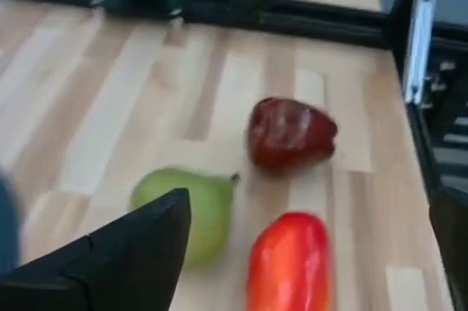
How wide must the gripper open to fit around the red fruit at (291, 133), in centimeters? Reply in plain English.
The physical width of the red fruit at (291, 133) comes out to 8.4 centimeters.
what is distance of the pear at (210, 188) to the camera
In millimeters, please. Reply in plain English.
The z-distance from the camera to the pear at (210, 188) is 291 millimeters.
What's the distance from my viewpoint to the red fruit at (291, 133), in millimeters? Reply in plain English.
The red fruit at (291, 133) has a depth from the camera of 347 millimeters.
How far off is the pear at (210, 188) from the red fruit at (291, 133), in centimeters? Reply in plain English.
The actual distance between the red fruit at (291, 133) and the pear at (210, 188) is close to 9.6 centimeters.
